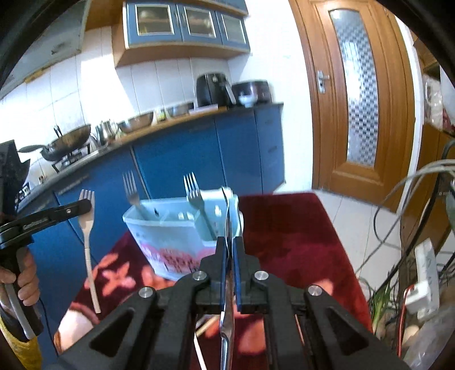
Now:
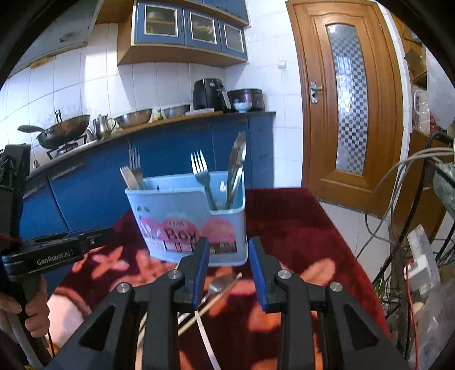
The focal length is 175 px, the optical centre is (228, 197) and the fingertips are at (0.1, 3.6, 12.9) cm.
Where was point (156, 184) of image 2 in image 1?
[153, 207]
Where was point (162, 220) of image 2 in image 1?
[160, 247]
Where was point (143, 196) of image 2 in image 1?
[139, 226]
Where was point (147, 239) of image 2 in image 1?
[149, 259]
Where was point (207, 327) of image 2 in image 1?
[202, 346]
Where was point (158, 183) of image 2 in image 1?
[155, 207]
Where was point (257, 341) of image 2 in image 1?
[246, 361]
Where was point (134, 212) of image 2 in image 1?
[134, 237]
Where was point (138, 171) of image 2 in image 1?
[134, 196]
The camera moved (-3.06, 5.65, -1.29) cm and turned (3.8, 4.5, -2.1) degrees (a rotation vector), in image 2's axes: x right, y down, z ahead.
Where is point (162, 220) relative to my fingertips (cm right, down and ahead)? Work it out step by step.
Same point in image 1: (160, 247)
Lens distortion: too large to triangulate
Depth by eye ≈ 25.3 cm
Right of the camera ≈ -10.0 cm
Down from the camera ≈ 3.4 cm
Offset = (right, down, depth) - fingertips = (-10.0, 3.4, 25.3) - (0.1, 3.6, 12.9) = (-10.1, -0.2, 12.4) cm
Between the fingers? no
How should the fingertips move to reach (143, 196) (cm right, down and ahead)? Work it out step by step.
Same point in image 1: (139, 226)
Lens distortion: too large to triangulate
Depth by eye ≈ 24.5 cm
Right of the camera ≈ -12.9 cm
Down from the camera ≈ -0.3 cm
Offset = (right, down, depth) - fingertips = (-12.9, -0.3, 24.5) - (0.1, 3.6, 12.9) = (-13.0, -3.9, 11.6) cm
Between the fingers? no
